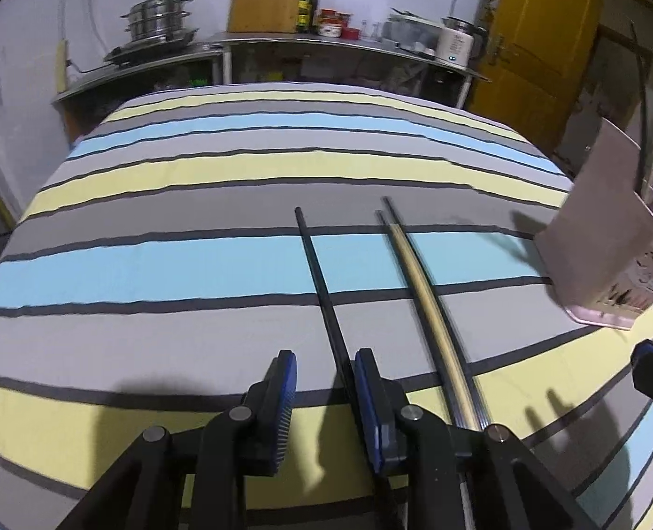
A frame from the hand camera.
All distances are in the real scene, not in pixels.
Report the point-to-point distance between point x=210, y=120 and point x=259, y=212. Approximately 18.2 centimeters.
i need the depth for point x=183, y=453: Depth: 6.1 centimeters.
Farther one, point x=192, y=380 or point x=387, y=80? Point x=387, y=80, I'd say.
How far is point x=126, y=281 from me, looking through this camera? 14.0 centimeters from the camera.
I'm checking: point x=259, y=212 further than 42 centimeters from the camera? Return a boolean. False
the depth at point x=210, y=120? It's about 28.0 centimeters away.
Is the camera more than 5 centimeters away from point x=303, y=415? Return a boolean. True
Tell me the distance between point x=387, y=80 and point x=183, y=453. They're about 159.0 centimeters apart.
